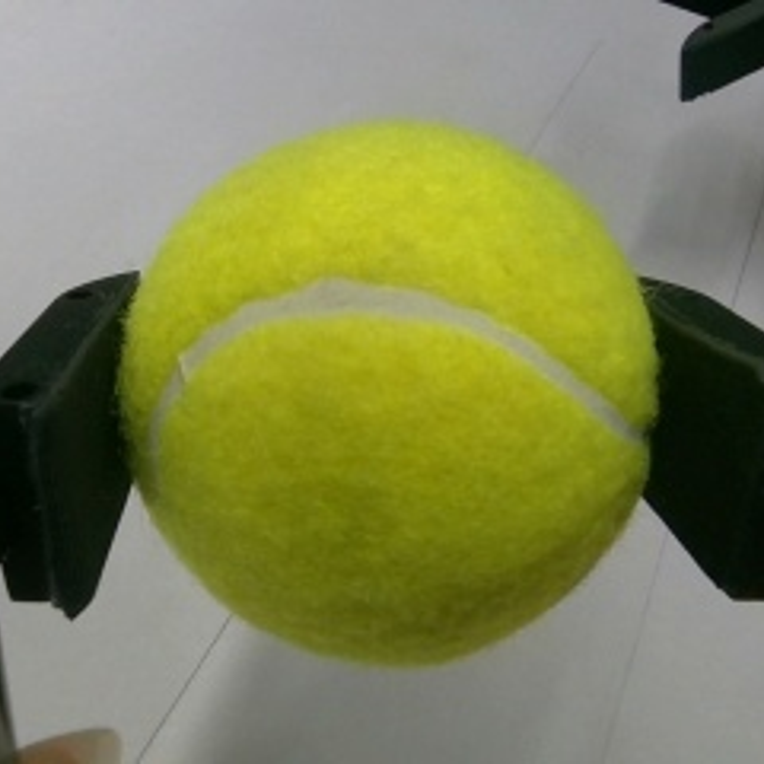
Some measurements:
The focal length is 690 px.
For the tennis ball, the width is 5.3 cm.
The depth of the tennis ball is 5.5 cm.
